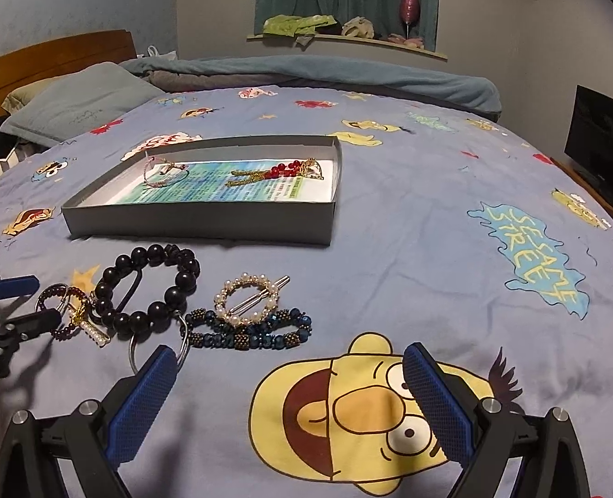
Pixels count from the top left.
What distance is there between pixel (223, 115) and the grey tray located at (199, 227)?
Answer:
56.1 cm
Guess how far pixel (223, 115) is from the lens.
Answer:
65.0 cm
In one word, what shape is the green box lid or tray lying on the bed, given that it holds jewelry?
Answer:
Rectangular (though it's grey, not green)
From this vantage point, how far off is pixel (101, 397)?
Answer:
12.1 cm
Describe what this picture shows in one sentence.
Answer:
A gripper is positioned over a bed with a Sesame Street patterned sheet, where beaded bracelets and other jewelry lie beside and inside a shallow grey box.
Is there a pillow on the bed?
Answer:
Yes, on the left side.
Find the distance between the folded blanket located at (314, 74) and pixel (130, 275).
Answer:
117.1 cm
